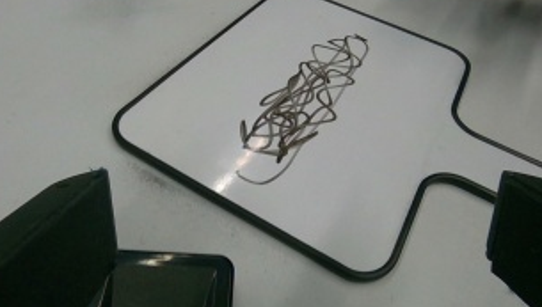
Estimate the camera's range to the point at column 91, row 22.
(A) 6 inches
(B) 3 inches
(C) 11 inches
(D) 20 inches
(C)
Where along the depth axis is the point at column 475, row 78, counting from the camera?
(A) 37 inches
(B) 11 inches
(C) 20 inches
(B)
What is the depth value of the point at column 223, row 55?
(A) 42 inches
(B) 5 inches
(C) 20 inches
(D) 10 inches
(D)
